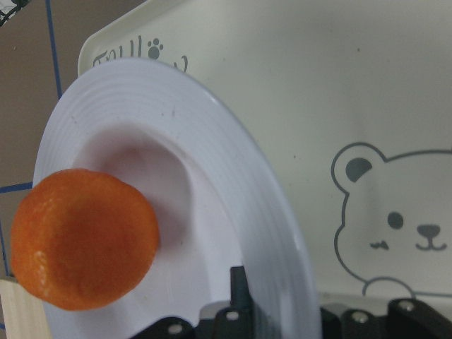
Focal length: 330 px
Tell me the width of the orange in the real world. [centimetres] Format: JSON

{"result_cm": 7.4}

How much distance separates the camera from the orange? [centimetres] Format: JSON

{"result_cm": 16.2}

